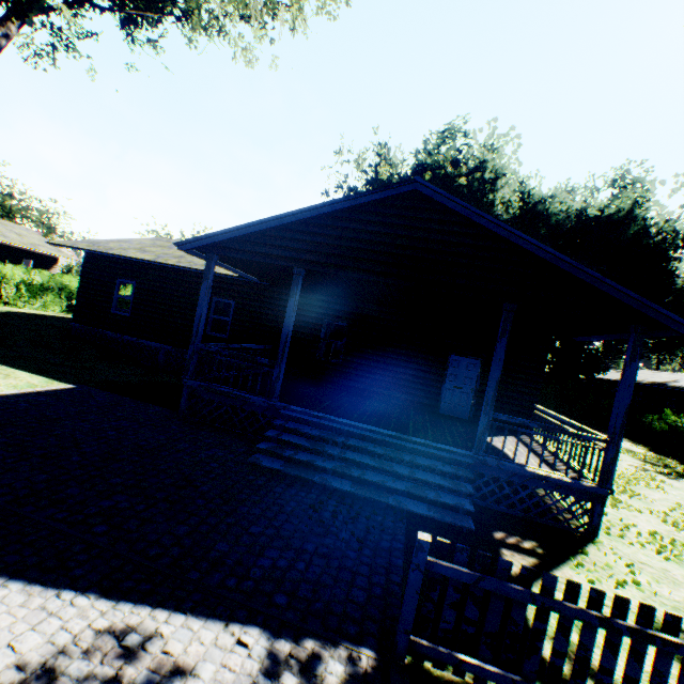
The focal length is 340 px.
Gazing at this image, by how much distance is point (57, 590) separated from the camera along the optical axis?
3375 millimetres

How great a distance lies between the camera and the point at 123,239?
18141 mm

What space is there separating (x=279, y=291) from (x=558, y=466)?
10.9 m

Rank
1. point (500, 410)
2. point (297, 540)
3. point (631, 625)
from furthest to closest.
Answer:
point (500, 410) → point (297, 540) → point (631, 625)

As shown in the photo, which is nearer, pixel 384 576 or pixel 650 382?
pixel 384 576

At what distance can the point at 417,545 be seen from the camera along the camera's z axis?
130 inches

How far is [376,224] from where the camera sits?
8141mm

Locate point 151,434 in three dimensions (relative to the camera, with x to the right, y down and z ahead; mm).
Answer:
(-4303, 2085, 7715)

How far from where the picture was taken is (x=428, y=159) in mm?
42844

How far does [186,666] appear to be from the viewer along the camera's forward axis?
291 cm

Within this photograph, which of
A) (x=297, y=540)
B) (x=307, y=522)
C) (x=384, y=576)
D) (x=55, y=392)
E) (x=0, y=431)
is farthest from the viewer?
(x=55, y=392)

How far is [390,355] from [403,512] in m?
7.08

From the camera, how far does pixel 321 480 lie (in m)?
6.75

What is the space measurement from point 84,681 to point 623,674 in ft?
14.7

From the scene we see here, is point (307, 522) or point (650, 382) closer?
point (307, 522)

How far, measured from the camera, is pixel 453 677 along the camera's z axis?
3.26 meters

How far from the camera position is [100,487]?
5.28 metres

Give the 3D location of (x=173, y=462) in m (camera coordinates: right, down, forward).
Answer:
(-3.25, 2.32, 6.61)

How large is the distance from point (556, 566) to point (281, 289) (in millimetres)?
11815

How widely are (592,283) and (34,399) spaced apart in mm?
12818

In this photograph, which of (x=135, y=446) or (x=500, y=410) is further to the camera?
(x=500, y=410)

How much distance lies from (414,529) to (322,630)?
281 centimetres

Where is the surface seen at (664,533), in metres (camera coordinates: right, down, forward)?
(7.63, 4.54, 8.09)
